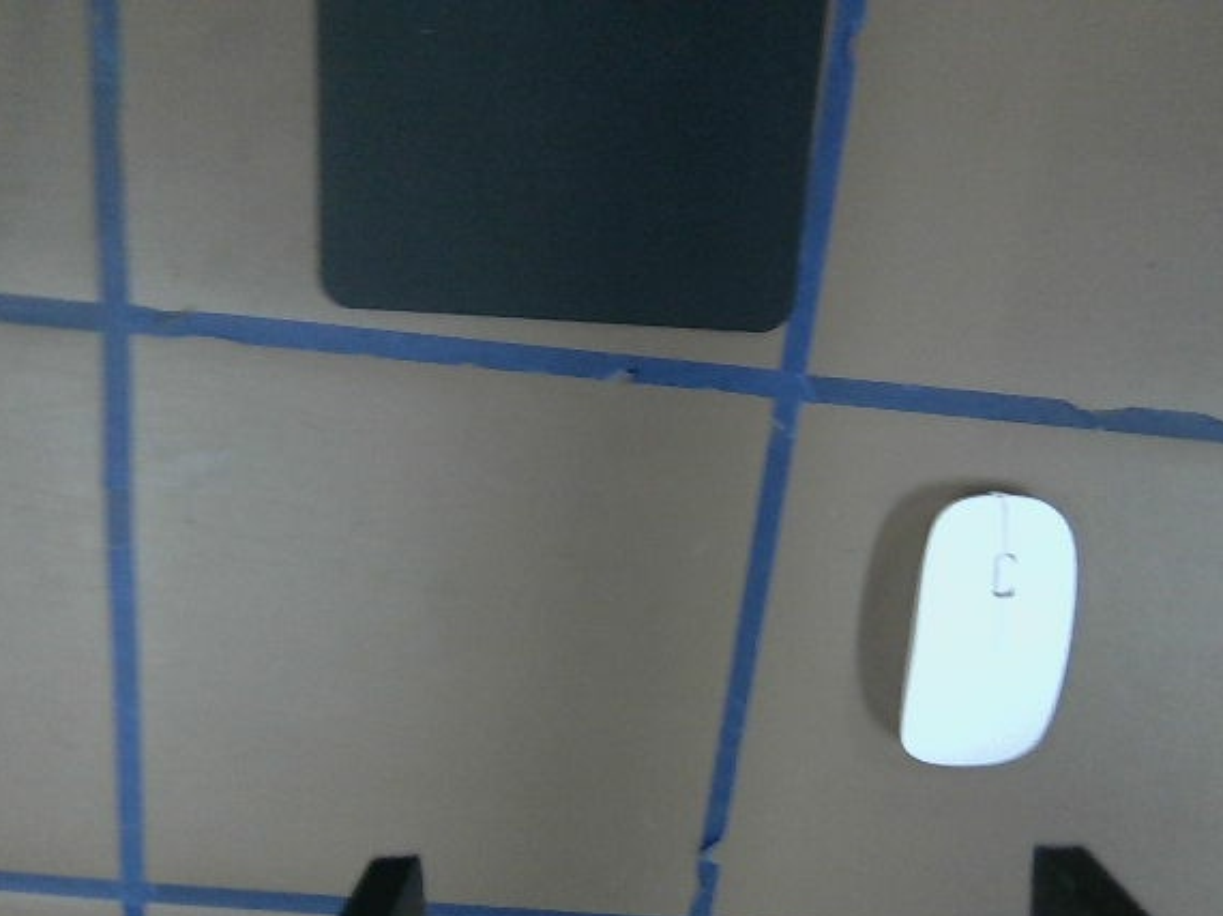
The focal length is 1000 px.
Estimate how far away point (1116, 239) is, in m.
0.348
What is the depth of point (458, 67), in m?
0.324
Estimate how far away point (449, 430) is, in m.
0.362
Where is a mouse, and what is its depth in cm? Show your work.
Pixel: (990, 648)
Endpoints: (972, 765), (1012, 494)
Apparent size = √((1012 - 972)² + (765 - 494)²) = 274 px
Actual size ≈ 10.9 cm
Distance = focal length × actual size / apparent size = 1000 × 10.9 / 274 = 39.8 cm
